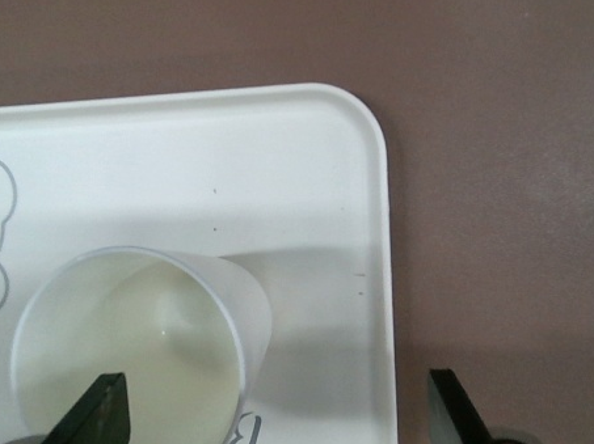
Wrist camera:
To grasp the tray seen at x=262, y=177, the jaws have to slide left.
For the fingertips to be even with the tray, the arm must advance 7.8 cm.
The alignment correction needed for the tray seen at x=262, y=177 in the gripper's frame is 1.1 cm to the left and 6.0 cm up.
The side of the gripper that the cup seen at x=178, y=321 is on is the left.
